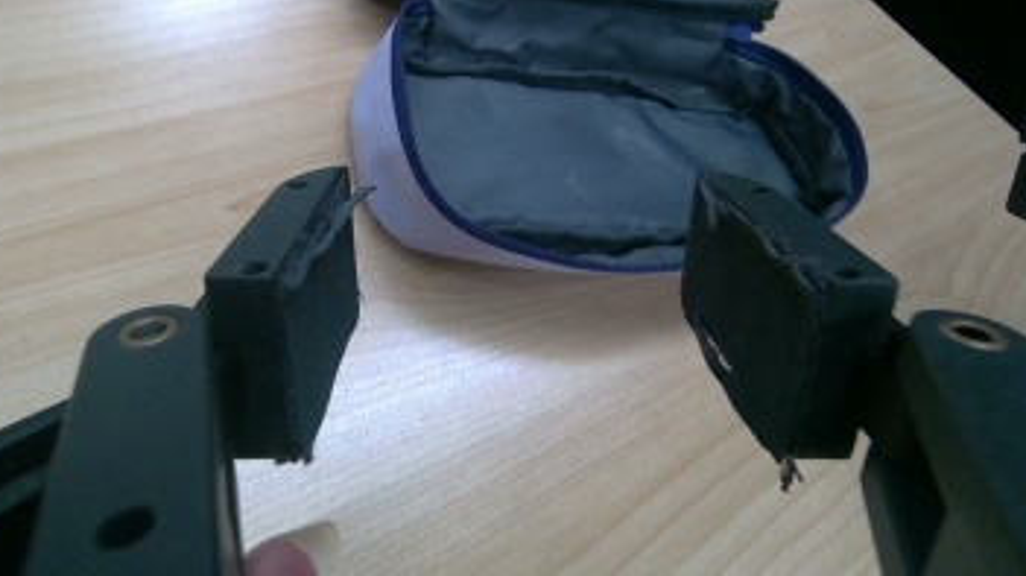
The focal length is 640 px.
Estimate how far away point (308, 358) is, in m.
0.09
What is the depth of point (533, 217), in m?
0.25
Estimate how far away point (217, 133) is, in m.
0.25
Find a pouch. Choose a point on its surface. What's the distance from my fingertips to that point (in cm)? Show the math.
Where the fingertips would meet: pixel (538, 236), depth ≈ 11.2 cm
Pouch: pixel (571, 83), depth ≈ 30.6 cm
Forward = object depth - fingertip depth = 30.6 - 11.2 = 19.4 cm
Right of the fingertips ≈ 3.3 cm
Down from the fingertips ≈ -7.0 cm
Straight-line distance = √(forward² + right² + down²) = √(19.4² + 3.3² + (-7.0)²) = 20.9 cm
